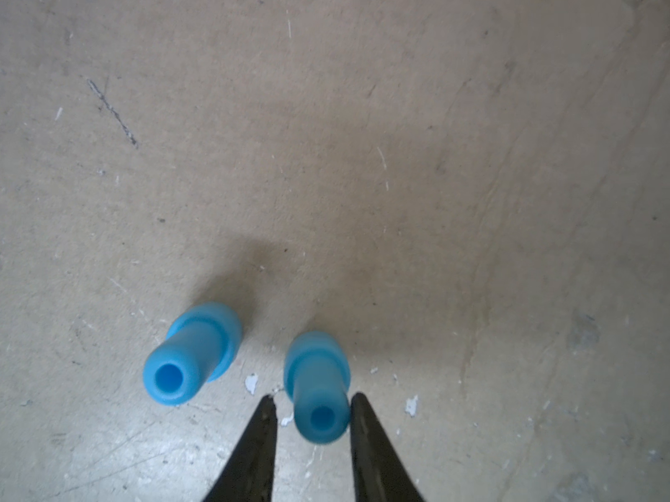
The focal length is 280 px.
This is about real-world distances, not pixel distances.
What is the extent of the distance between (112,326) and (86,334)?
1.1 centimetres

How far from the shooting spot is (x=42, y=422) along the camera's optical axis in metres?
0.107

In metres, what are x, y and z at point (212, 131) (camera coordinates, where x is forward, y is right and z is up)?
(0.114, -0.052, 0.047)

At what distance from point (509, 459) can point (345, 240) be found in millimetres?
121

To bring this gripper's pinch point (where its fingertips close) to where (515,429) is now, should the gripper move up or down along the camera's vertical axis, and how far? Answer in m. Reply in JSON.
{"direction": "down", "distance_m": 0.026}

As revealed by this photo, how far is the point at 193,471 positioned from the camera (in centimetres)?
11.7

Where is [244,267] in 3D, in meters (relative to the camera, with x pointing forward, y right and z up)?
(0.118, -0.039, -0.006)

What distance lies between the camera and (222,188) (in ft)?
0.379

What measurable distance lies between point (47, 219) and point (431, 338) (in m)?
0.169

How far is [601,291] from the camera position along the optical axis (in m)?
0.142

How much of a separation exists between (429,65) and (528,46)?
0.152 ft

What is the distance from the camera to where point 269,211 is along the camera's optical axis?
0.119 meters

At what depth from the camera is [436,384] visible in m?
0.132

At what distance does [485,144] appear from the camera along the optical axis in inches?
5.21

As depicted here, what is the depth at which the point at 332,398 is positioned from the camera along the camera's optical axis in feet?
0.282

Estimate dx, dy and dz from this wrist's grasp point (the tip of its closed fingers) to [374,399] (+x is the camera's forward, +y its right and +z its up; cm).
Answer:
(3.3, 2.4, -1.1)

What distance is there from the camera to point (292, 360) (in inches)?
4.19

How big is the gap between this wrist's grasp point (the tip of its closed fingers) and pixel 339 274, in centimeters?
5.1

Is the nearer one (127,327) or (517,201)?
(127,327)

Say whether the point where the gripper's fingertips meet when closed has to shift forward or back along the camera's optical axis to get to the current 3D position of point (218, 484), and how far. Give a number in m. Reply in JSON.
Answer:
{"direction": "back", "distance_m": 0.036}

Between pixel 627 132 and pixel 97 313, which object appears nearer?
pixel 97 313

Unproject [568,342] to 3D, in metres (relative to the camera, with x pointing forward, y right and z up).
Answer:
(0.141, 0.107, -0.039)

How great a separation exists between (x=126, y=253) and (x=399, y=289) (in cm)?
11.7

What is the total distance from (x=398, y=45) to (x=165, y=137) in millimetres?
106

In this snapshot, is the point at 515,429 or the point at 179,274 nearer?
the point at 179,274
